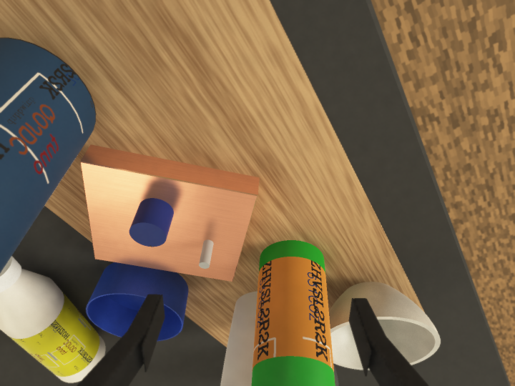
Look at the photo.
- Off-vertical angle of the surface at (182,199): 90 deg
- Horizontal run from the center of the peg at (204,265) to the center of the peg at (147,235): 43 mm
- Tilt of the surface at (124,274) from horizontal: 87 deg
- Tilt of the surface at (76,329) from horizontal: 87 deg
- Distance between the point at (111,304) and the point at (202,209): 164 mm
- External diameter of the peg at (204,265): 7 mm
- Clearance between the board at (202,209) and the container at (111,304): 14 mm
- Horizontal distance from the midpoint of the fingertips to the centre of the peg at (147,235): 71 mm
